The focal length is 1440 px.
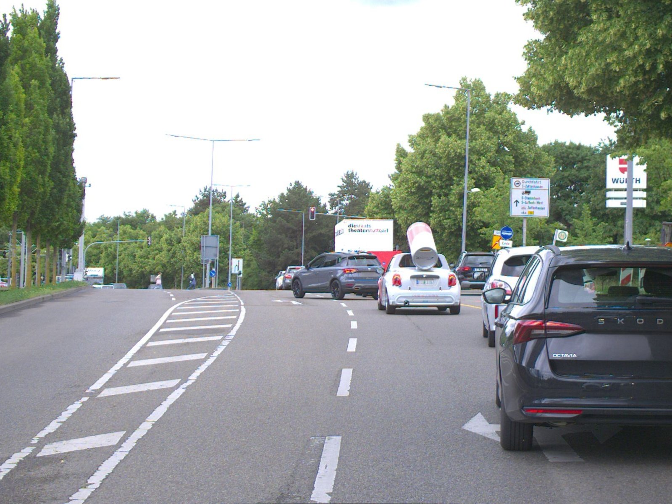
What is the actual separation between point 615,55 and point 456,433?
1222 centimetres

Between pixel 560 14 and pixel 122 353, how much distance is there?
9.57 metres

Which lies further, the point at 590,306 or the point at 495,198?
the point at 495,198

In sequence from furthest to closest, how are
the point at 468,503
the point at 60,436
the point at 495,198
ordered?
1. the point at 495,198
2. the point at 60,436
3. the point at 468,503

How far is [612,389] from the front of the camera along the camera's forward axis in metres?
8.93

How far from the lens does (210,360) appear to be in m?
18.1

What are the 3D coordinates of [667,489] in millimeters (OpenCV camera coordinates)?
(2022, 1441, 8775)

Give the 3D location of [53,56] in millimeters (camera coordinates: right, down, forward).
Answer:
(-9252, -6351, 47196)

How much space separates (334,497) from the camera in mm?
8443

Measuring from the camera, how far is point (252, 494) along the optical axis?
28.0ft

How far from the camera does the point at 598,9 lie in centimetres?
2385

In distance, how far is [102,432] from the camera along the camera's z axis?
11.4 metres

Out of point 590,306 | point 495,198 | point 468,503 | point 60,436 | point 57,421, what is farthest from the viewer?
point 495,198

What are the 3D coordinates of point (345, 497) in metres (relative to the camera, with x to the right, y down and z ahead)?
(0.05, 1.42, 8.40)

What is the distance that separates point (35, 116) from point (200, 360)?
2489cm

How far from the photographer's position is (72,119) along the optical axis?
5200 centimetres

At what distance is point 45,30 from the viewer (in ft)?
172

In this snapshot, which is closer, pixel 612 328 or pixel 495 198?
pixel 612 328

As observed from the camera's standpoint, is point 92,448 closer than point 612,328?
No

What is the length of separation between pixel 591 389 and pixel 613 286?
2.19 feet

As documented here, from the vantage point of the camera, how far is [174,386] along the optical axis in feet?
49.2

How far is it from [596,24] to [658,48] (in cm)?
326

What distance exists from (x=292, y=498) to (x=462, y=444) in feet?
8.44
